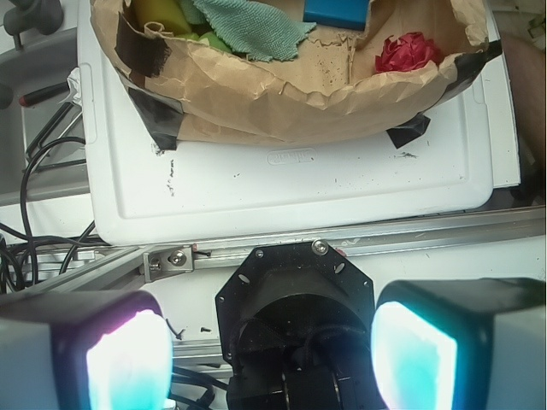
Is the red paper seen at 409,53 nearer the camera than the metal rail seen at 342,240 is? Yes
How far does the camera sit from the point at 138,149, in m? 0.309 metres
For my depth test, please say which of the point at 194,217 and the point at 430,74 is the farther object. The point at 194,217
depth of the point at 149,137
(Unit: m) 0.307 metres
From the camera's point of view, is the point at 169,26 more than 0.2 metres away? Yes
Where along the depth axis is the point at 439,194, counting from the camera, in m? 0.297 metres
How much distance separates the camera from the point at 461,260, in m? 0.307 metres
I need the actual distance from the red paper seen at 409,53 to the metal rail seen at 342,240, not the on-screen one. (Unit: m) 0.189 metres
